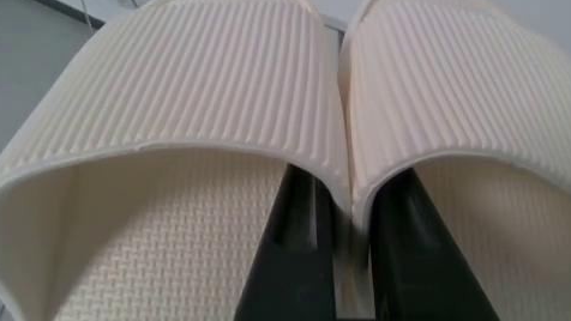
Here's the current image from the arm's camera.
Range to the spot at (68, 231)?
Around 14.2 cm
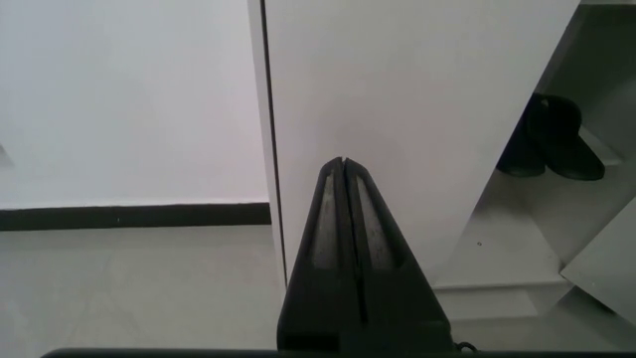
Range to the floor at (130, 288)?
Around 74.0 cm
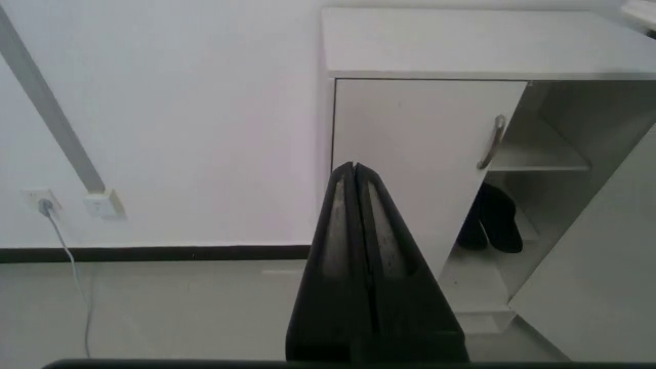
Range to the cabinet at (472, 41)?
Around 52.8 cm
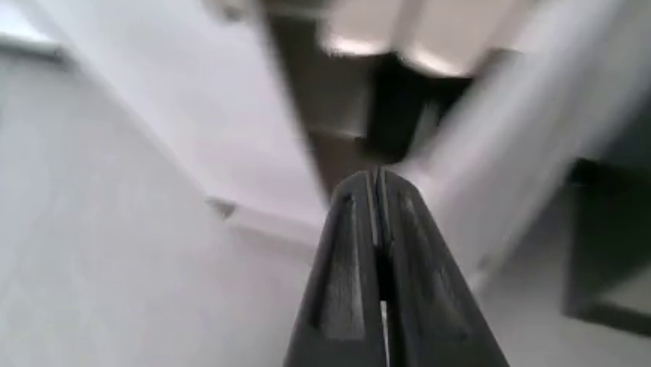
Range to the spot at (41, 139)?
Around 129.4 cm
